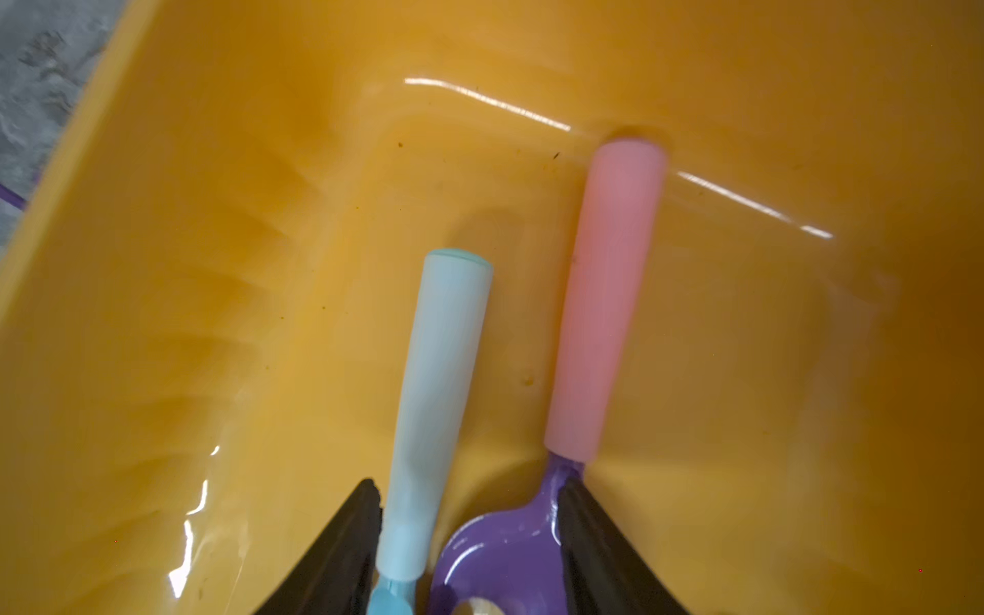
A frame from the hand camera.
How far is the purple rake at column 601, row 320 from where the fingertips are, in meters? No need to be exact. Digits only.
0.06

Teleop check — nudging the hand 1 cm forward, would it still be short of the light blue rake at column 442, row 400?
Yes.

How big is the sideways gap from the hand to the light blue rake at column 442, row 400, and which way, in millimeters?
10 left

